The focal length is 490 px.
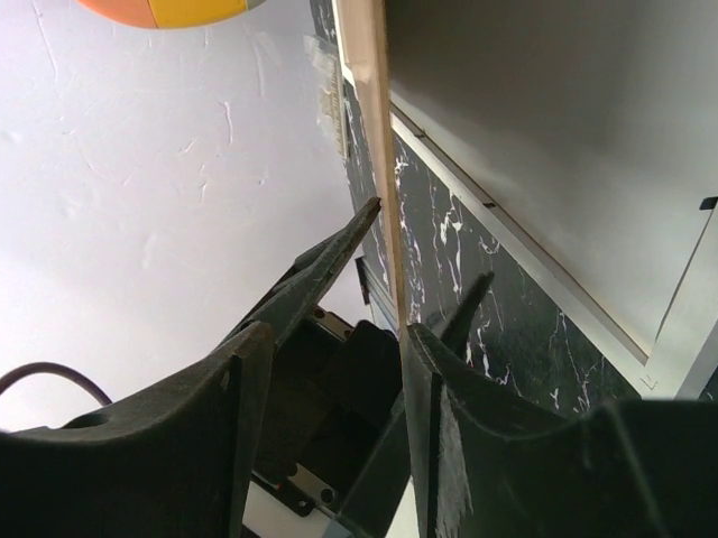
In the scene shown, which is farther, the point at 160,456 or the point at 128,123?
the point at 128,123

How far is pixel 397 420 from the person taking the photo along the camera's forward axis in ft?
0.71

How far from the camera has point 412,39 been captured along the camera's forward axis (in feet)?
1.12

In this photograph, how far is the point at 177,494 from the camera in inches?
2.73

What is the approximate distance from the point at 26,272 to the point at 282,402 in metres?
0.65

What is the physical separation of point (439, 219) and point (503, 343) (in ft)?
0.38

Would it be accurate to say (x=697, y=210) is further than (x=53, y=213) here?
No

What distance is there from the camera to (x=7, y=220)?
26.14 inches

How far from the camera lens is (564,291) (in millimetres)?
238

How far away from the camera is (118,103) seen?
639 millimetres

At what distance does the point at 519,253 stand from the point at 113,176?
60.2cm

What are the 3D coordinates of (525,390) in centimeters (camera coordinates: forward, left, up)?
(33.9, -11.7, -8.5)

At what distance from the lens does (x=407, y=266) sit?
1.799 feet

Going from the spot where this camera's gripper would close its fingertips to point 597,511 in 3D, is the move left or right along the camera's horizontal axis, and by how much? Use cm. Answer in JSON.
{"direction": "right", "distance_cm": 2.6}

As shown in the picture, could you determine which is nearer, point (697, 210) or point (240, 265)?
point (697, 210)

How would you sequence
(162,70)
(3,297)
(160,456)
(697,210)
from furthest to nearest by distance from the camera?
(3,297), (162,70), (697,210), (160,456)

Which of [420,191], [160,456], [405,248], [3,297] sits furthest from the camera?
[3,297]

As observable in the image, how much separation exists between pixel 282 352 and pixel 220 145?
524 mm

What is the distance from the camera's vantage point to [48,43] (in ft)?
1.95

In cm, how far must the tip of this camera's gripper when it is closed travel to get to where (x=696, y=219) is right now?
12.5

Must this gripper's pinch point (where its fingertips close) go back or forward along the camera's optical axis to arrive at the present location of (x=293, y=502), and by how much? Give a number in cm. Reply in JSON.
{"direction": "forward", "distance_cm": 6.4}

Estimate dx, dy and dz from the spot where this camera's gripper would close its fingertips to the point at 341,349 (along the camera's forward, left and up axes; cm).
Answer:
(10.5, 0.1, -2.3)

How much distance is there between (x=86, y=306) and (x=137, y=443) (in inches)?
31.10

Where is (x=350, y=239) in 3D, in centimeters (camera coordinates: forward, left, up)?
(20.8, 0.4, 1.3)

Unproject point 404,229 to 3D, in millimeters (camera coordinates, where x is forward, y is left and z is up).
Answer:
(514, -48, 42)

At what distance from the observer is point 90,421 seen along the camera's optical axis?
0.07 metres

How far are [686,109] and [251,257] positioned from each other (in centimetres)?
68.2
